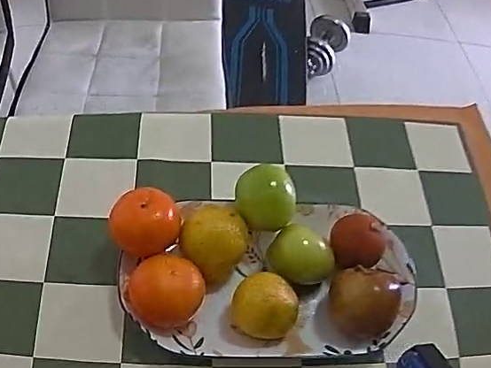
- the green apple @ (x=264, y=194) width, estimated (cm): 5
- the orange @ (x=145, y=221) aperture needed (cm): 6
